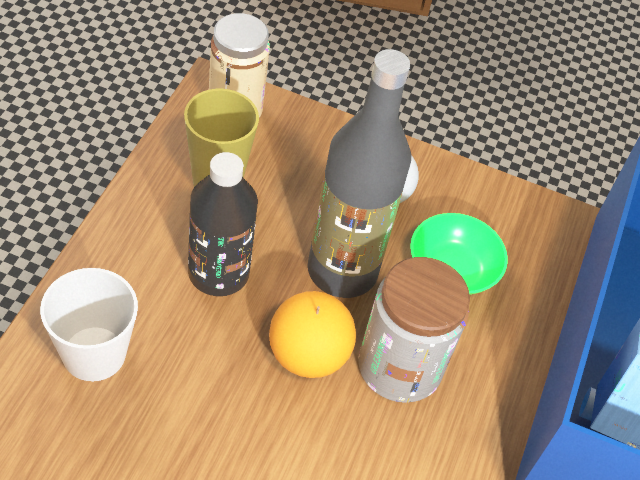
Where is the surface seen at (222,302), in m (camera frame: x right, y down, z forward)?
(-0.099, 0.063, 1.085)

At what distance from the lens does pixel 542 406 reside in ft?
3.350

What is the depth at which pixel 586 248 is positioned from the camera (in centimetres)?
118.3

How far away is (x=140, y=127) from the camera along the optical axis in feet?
7.748

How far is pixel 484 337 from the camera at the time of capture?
3.600 ft

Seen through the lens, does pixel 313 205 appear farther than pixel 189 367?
Yes

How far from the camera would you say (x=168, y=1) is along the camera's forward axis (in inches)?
102.84

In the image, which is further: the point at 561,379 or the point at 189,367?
the point at 189,367

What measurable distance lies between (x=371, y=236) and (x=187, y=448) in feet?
0.863

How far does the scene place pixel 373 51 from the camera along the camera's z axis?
8.509 feet

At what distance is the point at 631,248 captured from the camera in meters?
1.187

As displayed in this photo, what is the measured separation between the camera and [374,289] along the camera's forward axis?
3.663ft

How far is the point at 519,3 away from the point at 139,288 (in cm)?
193.8

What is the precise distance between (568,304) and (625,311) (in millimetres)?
61

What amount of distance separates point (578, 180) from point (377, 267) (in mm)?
1447

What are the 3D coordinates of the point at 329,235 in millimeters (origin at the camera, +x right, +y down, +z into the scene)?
(9, -4, 1036)

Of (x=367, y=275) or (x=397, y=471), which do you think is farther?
(x=367, y=275)
